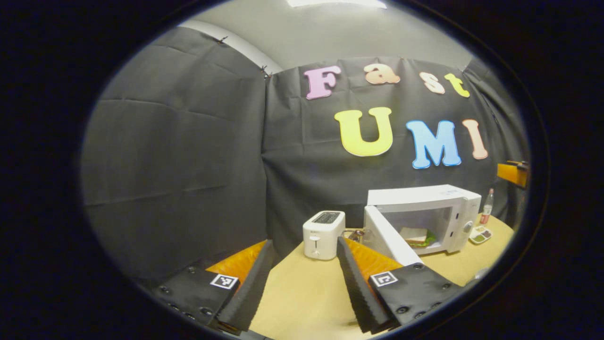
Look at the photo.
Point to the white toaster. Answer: [323, 234]
